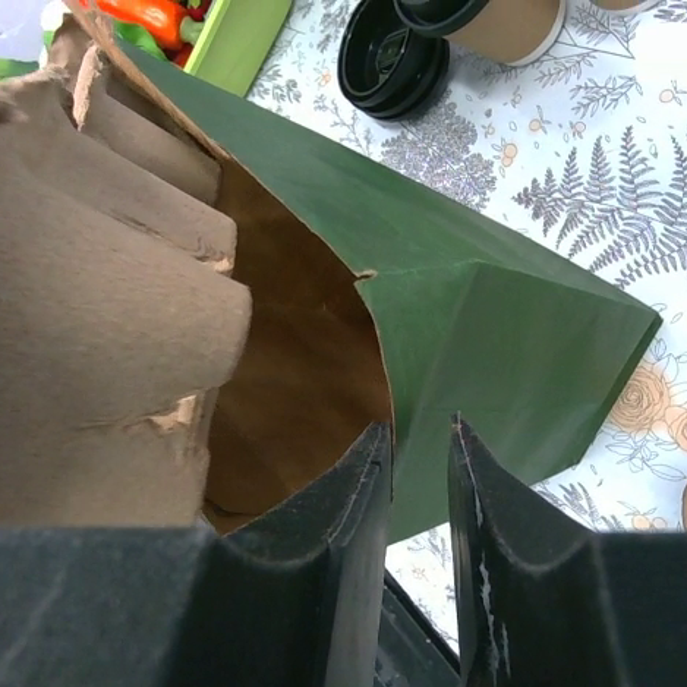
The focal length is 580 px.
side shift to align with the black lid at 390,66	Left 0.027 meters.
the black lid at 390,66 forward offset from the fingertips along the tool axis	0.363 meters.
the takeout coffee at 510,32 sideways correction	Right 0.054 meters.
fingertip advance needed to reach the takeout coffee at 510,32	0.310 meters.
